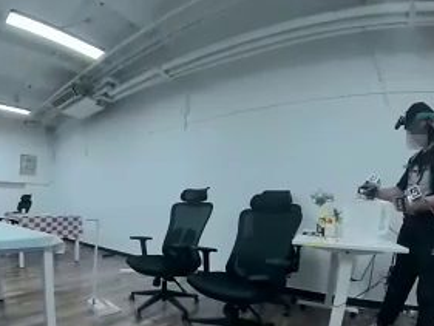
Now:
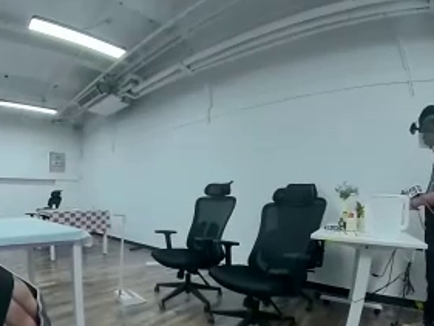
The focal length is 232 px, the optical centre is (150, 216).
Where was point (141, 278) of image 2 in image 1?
[115, 286]
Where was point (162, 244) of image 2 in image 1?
[137, 251]
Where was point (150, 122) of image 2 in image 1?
[125, 127]
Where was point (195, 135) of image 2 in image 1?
[171, 140]
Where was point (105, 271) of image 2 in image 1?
[78, 279]
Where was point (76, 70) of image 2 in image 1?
[52, 70]
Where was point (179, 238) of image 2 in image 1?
[155, 245]
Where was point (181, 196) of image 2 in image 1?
[155, 202]
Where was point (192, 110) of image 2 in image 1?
[168, 115]
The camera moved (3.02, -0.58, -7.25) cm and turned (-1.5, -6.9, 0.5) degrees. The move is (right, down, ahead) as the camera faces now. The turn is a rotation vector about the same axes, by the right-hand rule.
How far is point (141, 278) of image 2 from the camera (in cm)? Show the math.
In image 1: (115, 286)
Lens distortion: small
Corrected for the turn = (115, 286) rotated by (1.5, 6.9, -0.5) degrees = (144, 279)
Shift in x = 144 − 141 = 3 px, too small to triangulate
Estimated depth ≈ 270.0 cm
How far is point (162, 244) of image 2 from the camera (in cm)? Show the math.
In image 1: (137, 251)
Lens distortion: small
Corrected for the turn = (137, 251) rotated by (1.5, 6.9, -0.5) degrees = (165, 245)
Shift in x = 165 − 162 = 3 px, too small to triangulate
Estimated depth ≈ 397.1 cm
